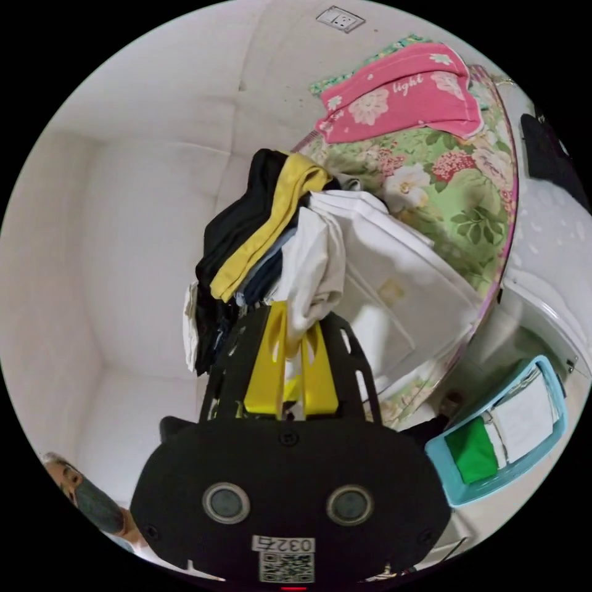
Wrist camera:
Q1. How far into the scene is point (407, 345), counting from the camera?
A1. Around 13.5 centimetres.

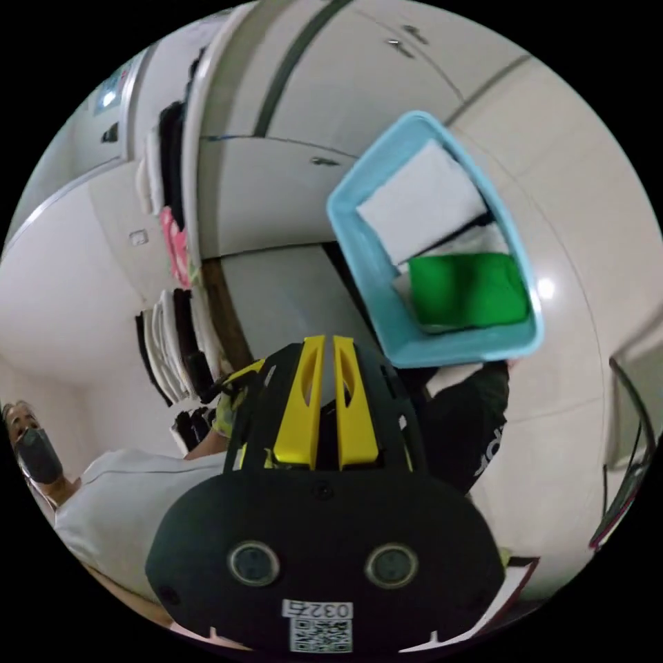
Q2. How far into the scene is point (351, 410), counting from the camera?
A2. Around 7.3 centimetres.

